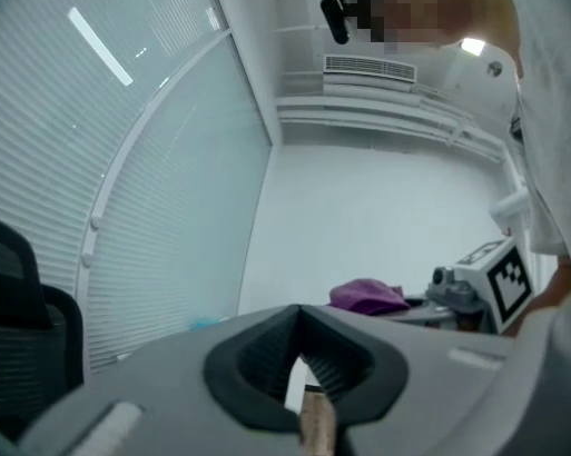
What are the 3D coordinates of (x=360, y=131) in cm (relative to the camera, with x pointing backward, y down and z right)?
(-189.8, -126.5, 97.4)

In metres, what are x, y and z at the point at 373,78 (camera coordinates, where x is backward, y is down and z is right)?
(-1.142, -1.420, 0.826)

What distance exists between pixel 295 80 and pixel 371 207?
67.15 inches

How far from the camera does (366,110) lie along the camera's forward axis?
1.476 m

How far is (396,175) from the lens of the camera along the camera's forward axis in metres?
1.590

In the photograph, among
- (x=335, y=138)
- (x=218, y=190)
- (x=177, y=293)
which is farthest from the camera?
(x=335, y=138)

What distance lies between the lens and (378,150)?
174.1 centimetres

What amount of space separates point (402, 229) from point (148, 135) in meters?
1.873

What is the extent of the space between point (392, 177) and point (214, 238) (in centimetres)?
181.2

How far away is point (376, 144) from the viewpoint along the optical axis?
1786 mm

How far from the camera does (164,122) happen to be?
513mm

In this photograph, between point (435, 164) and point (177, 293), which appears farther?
point (435, 164)

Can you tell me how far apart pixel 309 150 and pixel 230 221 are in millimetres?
1334

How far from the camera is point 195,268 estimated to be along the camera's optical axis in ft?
2.698

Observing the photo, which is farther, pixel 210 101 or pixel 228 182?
pixel 228 182

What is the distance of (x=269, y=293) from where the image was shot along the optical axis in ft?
4.424

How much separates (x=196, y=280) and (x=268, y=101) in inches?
63.59

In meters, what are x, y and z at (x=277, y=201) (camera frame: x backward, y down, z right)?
(-1.661, -0.263, -0.078)

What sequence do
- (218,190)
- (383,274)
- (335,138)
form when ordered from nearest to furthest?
1. (218,190)
2. (383,274)
3. (335,138)

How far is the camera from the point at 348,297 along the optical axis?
0.149 meters

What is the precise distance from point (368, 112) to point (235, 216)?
1722 mm

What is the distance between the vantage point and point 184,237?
2.411 feet

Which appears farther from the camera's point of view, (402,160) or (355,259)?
(402,160)
